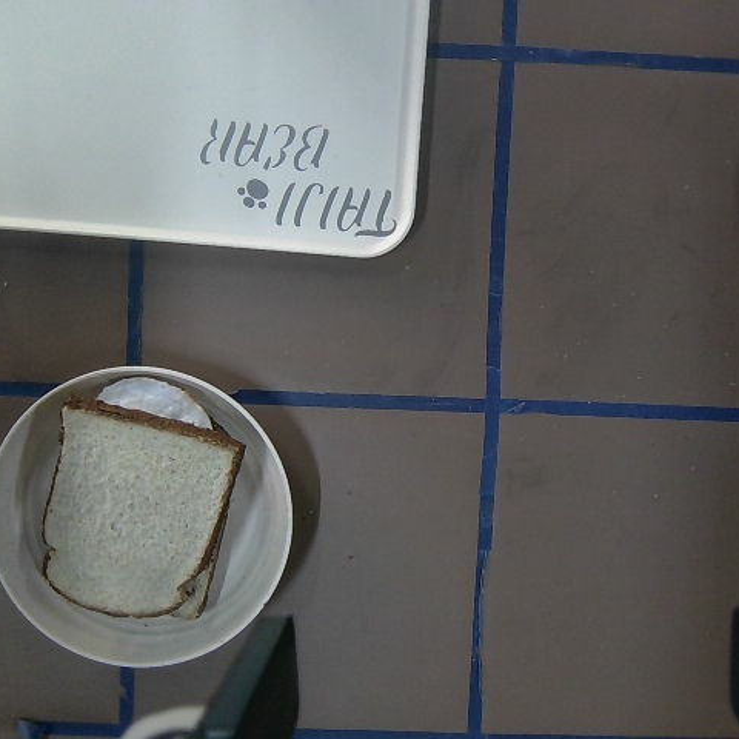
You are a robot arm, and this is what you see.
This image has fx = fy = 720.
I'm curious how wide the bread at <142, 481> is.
It measures about 107 mm.
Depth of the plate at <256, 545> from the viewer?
The camera is 486 mm from the plate at <256, 545>.
